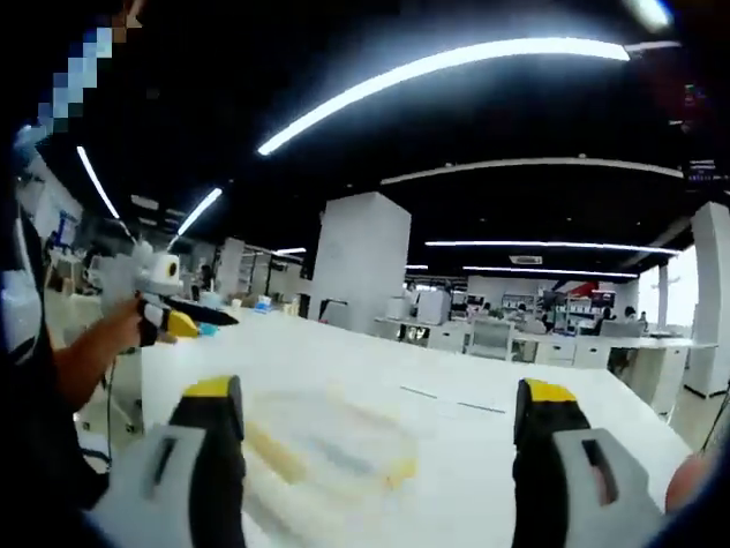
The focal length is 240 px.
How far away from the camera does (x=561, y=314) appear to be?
4.499m

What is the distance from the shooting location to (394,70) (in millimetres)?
1311

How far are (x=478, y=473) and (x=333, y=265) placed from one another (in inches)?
140.04

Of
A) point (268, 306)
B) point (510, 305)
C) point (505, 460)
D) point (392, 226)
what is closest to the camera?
point (505, 460)

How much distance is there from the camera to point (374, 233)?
3.467 m

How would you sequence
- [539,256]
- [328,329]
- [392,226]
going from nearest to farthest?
[328,329]
[392,226]
[539,256]

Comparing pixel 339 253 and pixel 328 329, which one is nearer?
pixel 328 329

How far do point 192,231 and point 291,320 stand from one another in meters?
6.401

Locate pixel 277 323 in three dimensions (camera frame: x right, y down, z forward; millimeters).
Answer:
(-527, 295, 1372)

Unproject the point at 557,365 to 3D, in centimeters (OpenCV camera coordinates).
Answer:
(176.4, 84.1, 159.7)

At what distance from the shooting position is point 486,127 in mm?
1946

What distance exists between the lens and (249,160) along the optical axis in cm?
314.5

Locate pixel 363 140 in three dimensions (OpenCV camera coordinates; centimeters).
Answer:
(-2.8, -158.5, 257.1)

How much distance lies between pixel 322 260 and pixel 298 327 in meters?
2.569

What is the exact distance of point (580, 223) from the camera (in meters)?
3.021

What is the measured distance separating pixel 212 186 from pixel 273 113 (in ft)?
8.550

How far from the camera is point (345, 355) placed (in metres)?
0.860

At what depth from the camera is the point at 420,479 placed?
213mm

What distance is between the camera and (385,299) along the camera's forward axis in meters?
3.611

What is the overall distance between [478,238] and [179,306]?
17.920ft

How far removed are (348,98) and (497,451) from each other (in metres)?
2.300

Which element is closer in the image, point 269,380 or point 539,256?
point 269,380

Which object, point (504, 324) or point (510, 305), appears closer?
point (504, 324)
